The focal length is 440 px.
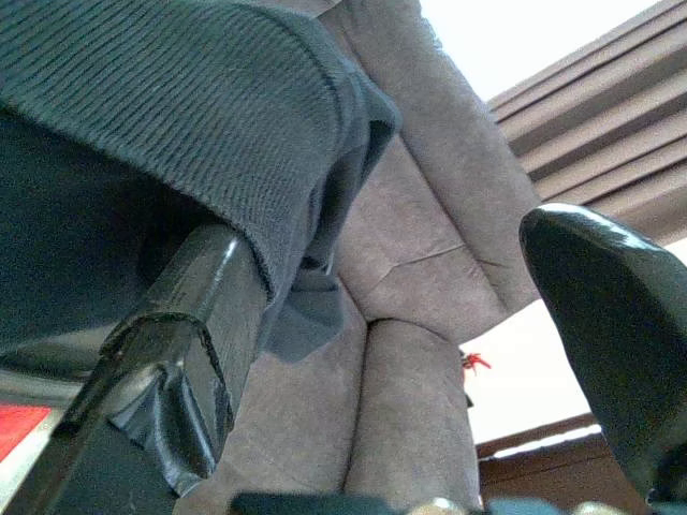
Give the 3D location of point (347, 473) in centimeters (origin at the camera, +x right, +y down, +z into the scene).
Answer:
(0.5, 36.8, 71.6)

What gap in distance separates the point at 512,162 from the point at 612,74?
1.103ft

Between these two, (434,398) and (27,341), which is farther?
(434,398)

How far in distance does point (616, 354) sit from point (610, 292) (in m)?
0.010

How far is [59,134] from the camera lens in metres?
0.069

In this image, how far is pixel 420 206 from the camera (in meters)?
0.989

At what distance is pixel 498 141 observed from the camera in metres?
1.014

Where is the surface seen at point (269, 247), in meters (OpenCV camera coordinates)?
(-0.014, -0.001, 0.081)

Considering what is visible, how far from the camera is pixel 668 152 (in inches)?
42.79

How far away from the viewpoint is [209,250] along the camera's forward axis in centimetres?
7.0

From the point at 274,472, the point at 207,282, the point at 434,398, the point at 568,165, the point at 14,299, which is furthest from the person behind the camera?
the point at 568,165

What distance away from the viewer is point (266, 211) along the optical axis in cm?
8.2

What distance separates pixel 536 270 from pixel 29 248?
0.348 ft

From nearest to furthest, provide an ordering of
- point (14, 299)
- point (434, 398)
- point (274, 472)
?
point (14, 299)
point (274, 472)
point (434, 398)

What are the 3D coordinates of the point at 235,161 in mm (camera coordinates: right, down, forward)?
(-20, -16, 79)

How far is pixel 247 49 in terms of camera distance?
0.090 meters

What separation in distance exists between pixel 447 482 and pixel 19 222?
0.791 meters

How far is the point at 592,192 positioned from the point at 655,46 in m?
0.363

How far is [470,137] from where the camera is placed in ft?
3.205

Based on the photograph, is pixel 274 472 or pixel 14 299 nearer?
pixel 14 299

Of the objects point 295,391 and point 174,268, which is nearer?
point 174,268

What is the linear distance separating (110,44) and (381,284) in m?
0.942

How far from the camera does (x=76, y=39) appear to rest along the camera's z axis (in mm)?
72
